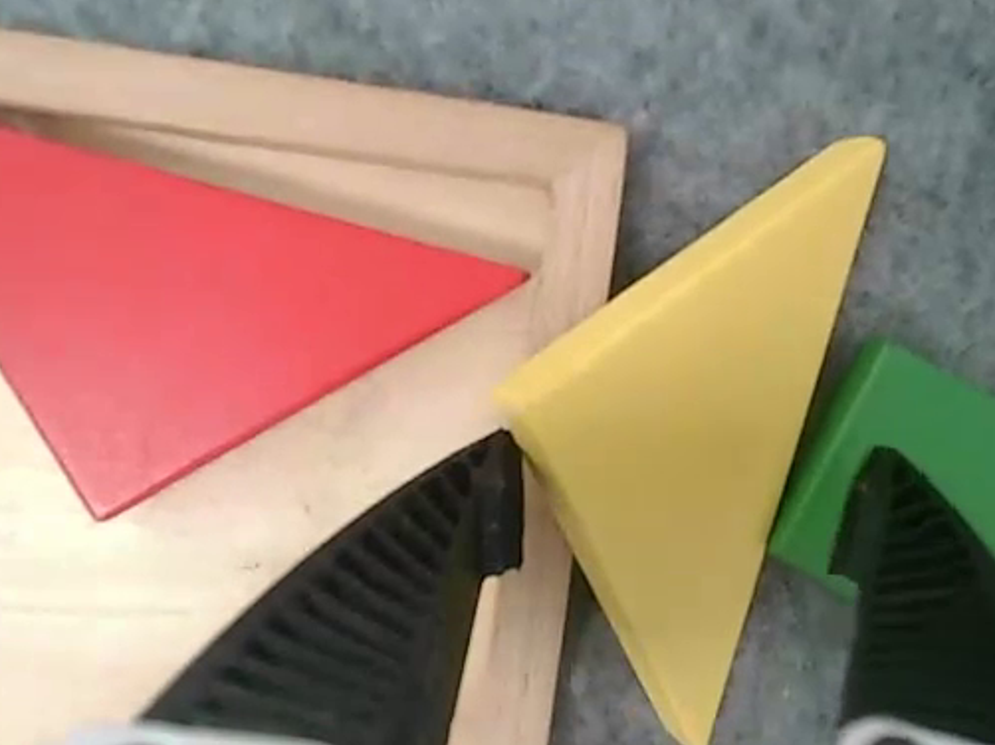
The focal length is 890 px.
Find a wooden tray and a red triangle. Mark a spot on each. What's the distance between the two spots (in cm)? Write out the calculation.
Wooden tray: pixel (72, 613), depth ≈ 13.1 cm
Red triangle: pixel (161, 312), depth ≈ 12.4 cm
Offset across the image ≈ 4.7 cm
Depth offset = 13.1 − 12.4 = 0.7 cm
Distance = √(offset across the image² + depth offset²) = √(4.7² + 0.7²) = 4.8 cm
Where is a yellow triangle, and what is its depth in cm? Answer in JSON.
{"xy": [659, 419], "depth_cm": 12.2}
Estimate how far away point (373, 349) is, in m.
0.127
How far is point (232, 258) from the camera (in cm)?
12.4
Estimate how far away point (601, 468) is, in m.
0.120
